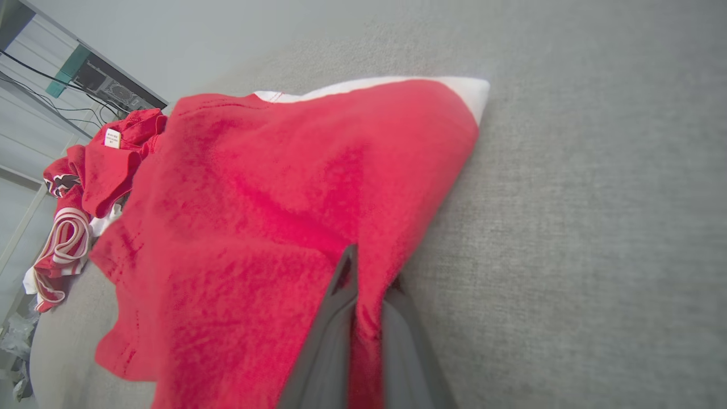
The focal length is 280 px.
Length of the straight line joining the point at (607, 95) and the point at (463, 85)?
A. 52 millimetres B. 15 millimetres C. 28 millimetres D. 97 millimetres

A. 52 millimetres

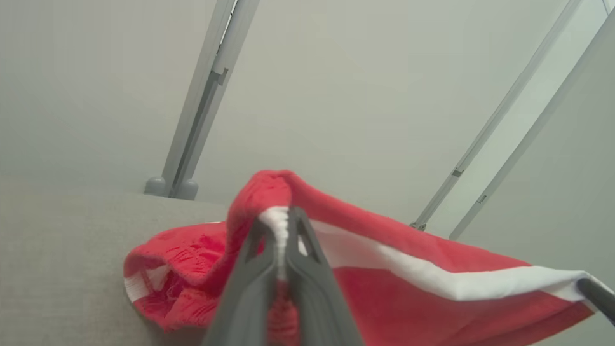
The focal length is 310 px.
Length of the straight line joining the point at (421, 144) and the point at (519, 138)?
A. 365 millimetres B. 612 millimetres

A. 365 millimetres

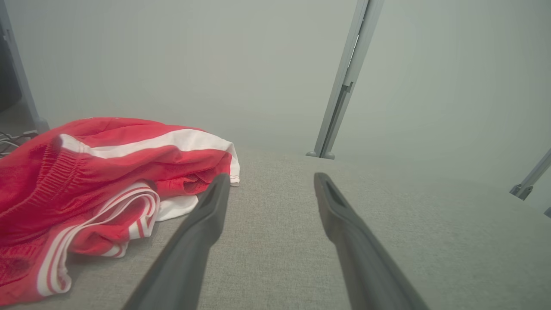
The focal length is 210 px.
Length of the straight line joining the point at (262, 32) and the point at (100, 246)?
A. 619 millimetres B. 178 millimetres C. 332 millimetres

A. 619 millimetres

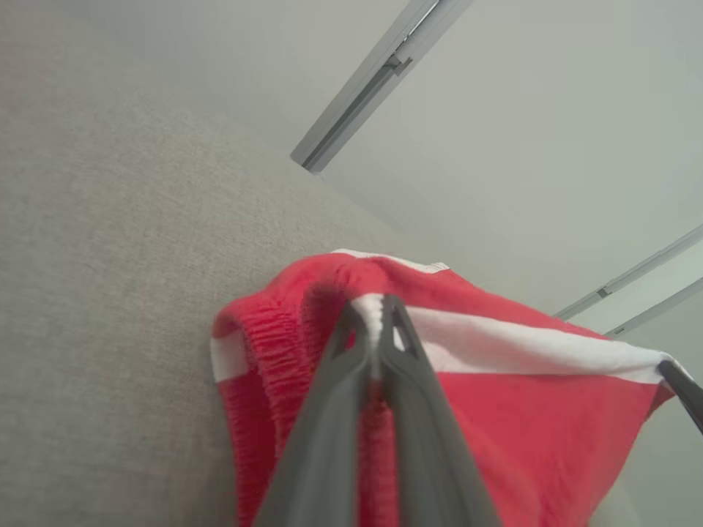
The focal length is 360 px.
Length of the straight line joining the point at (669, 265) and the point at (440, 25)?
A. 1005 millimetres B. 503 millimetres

A. 1005 millimetres

